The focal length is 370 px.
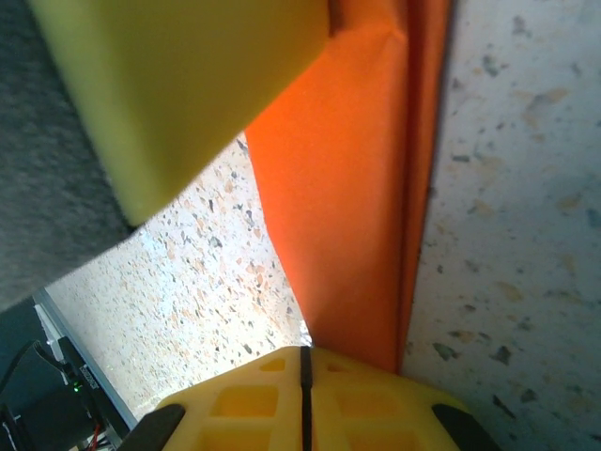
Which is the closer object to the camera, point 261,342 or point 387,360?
point 387,360

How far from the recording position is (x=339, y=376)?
0.237 ft

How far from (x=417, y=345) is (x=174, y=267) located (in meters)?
0.101

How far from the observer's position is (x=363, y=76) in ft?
0.180

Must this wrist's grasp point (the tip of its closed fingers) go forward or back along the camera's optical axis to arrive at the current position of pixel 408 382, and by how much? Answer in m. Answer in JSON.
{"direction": "back", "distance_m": 0.024}

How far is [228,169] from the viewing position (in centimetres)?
9.4

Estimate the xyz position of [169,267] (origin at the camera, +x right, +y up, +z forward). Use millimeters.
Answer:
(-52, -15, 144)

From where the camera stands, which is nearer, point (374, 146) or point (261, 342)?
point (374, 146)

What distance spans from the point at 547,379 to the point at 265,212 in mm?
60

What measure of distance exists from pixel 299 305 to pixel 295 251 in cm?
1.5

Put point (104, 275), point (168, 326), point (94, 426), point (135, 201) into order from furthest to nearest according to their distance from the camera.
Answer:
point (94, 426) → point (104, 275) → point (168, 326) → point (135, 201)

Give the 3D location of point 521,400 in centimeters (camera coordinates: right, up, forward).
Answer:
(3.5, -2.7, 5.8)

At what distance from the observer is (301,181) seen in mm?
72

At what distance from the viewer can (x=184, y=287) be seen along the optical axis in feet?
0.458

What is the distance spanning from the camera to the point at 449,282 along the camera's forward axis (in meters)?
0.060

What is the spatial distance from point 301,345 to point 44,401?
0.420 metres

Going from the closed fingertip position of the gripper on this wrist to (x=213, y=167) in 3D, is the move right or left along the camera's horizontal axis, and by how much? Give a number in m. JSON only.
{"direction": "left", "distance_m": 0.025}

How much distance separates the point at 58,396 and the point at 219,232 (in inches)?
16.06

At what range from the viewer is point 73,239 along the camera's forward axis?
0.037 metres

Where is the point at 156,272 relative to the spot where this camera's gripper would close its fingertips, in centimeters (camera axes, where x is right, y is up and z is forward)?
(-6.4, 1.6, 6.4)

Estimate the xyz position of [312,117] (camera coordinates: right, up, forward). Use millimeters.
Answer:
(2, 19, 64)

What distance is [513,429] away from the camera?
6.1 centimetres

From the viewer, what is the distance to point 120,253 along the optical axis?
185 millimetres

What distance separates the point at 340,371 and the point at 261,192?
0.137ft

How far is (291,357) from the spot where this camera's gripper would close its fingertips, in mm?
13

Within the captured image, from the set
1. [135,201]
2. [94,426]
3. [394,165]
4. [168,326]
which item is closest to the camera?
[135,201]

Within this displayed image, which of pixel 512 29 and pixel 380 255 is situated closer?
pixel 512 29
